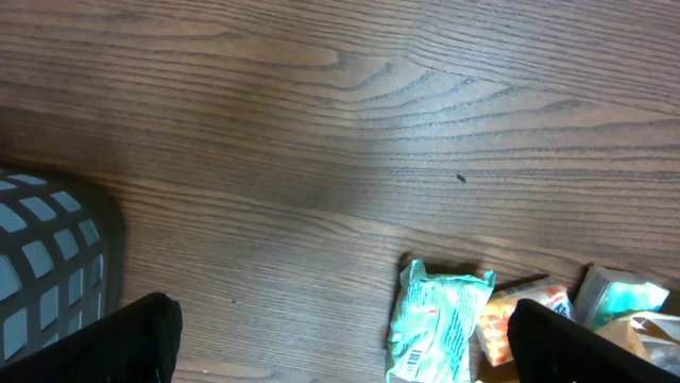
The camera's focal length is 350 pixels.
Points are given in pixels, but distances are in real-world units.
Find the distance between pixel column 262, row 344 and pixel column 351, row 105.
My estimate is 22.4 centimeters.

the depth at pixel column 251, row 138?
Depth: 26.9 centimeters.

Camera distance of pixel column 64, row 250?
Maybe 20.6 centimeters.

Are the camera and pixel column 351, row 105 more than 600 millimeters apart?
No.

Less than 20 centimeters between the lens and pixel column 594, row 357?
Yes.

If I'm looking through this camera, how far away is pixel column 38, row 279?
I'd estimate 18.4 centimeters.

